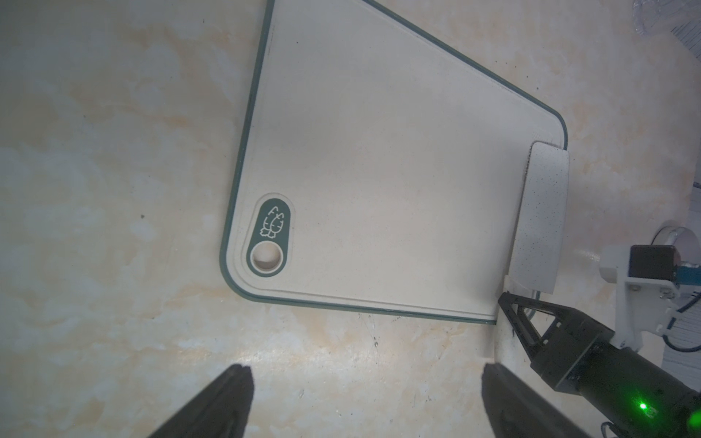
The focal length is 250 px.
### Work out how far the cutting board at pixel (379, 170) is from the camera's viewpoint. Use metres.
0.257m.

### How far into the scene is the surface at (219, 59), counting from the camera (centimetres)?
20.1cm.

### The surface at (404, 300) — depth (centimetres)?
27.6cm.

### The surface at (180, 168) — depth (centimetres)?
19.6cm.

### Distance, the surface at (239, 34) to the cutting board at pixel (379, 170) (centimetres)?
16.5cm.

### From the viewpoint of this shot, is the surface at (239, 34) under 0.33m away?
Yep.

